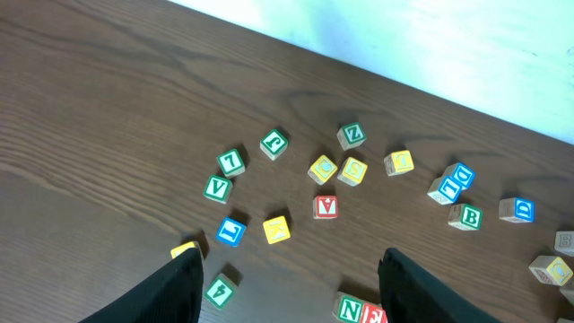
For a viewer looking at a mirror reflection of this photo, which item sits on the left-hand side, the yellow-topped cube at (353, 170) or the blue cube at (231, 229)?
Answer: the yellow-topped cube
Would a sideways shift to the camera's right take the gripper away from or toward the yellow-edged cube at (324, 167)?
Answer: toward
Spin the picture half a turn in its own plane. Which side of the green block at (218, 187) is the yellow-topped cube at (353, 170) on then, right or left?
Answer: left
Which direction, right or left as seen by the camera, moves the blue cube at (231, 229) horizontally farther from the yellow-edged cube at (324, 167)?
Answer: left
